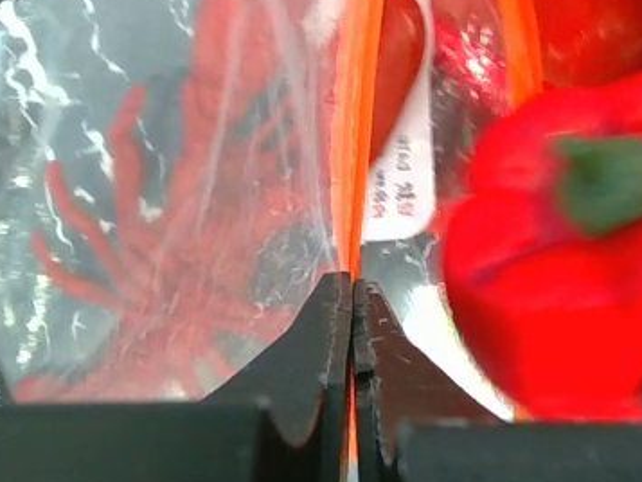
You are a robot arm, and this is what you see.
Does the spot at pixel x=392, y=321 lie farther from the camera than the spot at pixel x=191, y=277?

Nope.

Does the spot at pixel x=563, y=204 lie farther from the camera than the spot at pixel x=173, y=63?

Nope.

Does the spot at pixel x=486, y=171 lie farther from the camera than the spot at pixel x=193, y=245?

Nope.

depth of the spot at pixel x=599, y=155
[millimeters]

About 127 millimeters.

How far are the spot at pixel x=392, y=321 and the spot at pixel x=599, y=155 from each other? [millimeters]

About 49 millimeters.

